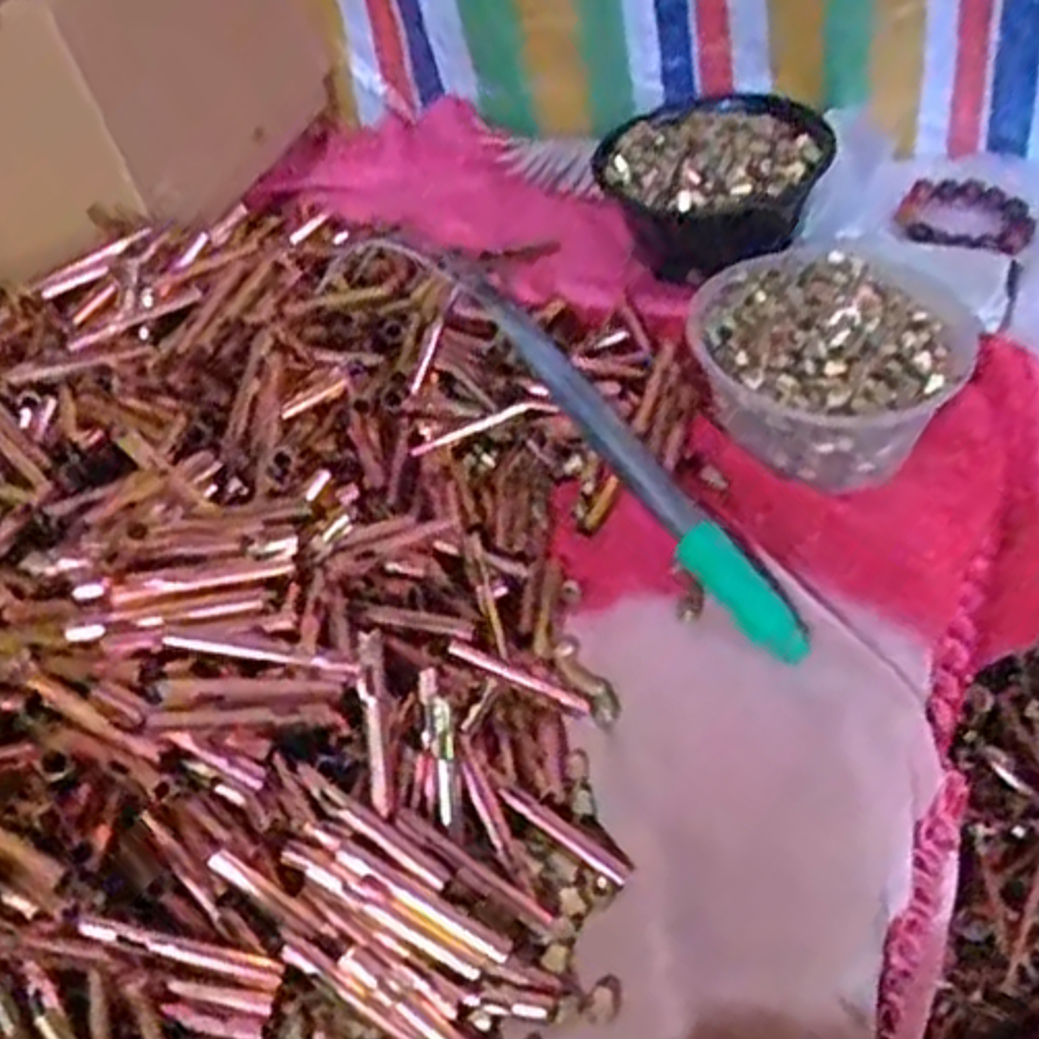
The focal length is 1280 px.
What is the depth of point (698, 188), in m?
0.859
